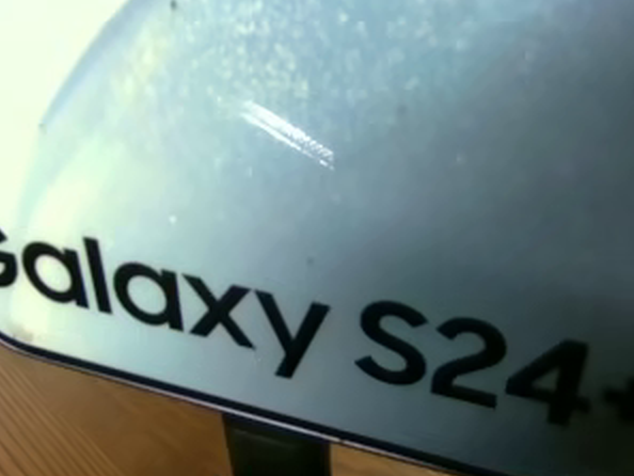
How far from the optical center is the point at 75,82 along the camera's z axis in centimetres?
5.7

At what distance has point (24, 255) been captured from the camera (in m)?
0.068

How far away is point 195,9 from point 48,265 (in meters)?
0.031

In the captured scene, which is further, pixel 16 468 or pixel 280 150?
pixel 16 468

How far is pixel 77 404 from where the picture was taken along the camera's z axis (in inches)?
21.31

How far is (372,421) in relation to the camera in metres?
0.065

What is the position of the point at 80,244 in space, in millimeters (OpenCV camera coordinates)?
(-22, 1, 65)

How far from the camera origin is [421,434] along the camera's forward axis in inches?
2.50

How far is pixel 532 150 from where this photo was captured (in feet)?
0.159

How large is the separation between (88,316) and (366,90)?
38mm

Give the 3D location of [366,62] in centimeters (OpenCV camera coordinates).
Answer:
(0.3, -1.2, 4.9)

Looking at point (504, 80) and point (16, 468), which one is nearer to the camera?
point (504, 80)

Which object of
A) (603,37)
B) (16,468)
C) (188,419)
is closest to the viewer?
(603,37)

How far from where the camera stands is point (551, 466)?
0.061m

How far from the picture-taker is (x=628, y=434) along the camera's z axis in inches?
2.24

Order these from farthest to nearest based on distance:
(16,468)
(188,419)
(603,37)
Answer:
(16,468) > (188,419) > (603,37)

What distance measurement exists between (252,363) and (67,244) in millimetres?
21

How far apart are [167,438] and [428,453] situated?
18.23 inches

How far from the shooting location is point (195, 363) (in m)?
0.068

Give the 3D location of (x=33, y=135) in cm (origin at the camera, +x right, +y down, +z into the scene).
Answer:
(-2.5, -0.9, 6.0)

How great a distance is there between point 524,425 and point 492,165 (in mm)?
24

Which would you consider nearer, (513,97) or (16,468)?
(513,97)
